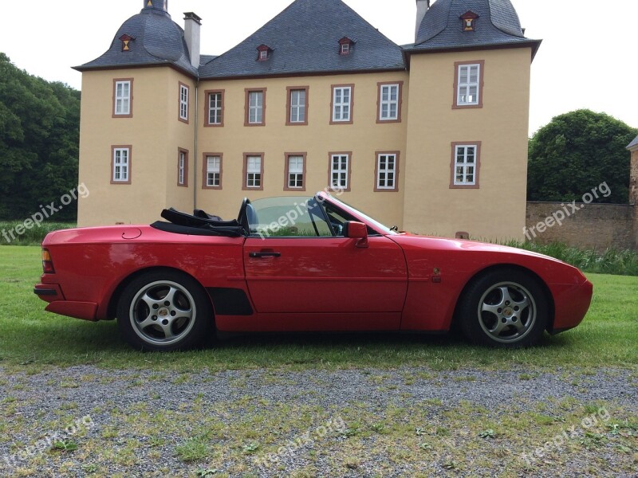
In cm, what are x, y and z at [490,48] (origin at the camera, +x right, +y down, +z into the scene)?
(742, -825, 2423)

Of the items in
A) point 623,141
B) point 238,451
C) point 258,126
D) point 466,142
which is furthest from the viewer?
point 623,141

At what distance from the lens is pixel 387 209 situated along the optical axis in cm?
2762

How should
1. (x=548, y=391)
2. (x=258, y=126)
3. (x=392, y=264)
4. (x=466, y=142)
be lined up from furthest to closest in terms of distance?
1. (x=258, y=126)
2. (x=466, y=142)
3. (x=392, y=264)
4. (x=548, y=391)

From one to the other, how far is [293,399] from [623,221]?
117 ft

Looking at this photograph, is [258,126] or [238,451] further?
[258,126]

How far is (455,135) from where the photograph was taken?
81.4 ft

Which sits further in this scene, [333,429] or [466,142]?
[466,142]

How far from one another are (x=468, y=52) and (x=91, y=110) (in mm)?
19029

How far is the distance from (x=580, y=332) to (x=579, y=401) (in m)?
2.37

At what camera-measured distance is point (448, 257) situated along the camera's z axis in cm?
470

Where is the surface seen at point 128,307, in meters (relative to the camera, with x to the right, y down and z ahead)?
(-1.59, 0.58, 4.66)

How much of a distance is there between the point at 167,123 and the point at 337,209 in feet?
81.1

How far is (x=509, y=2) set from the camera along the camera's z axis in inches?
1041

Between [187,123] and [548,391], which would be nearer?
[548,391]

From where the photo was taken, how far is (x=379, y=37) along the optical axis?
29.0 m

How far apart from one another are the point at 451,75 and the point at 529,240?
400 inches

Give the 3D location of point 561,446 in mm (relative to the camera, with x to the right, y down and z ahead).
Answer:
(1179, 1009, 2713)

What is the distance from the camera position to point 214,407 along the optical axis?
10.7 ft

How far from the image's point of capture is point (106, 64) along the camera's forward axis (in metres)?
28.8

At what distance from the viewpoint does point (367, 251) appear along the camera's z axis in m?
4.69

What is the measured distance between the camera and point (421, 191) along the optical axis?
25.2 meters

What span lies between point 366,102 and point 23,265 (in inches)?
752
